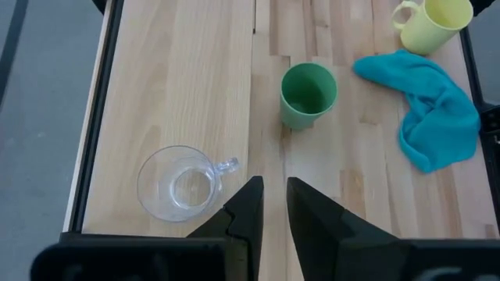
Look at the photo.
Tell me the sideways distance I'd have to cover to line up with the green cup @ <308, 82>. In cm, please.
Close to 8.1 cm right.

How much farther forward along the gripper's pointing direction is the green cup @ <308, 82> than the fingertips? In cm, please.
32.8 cm in the pointing direction.

